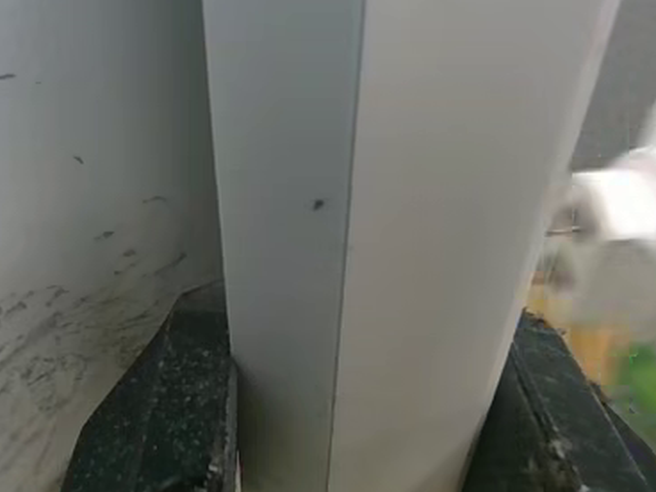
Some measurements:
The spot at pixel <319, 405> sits 7 cm from the camera.
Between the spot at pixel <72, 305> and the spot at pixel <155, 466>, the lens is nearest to the spot at pixel <155, 466>.
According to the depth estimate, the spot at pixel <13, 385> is 9 cm from the camera.
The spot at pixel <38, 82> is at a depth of 8 cm.
